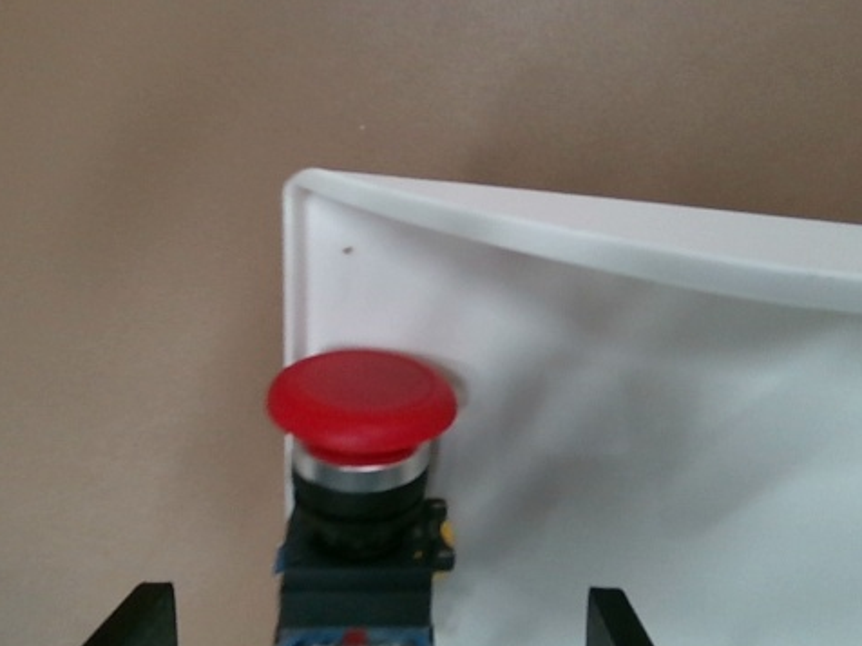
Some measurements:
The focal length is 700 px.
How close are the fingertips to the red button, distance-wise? 4.7 centimeters
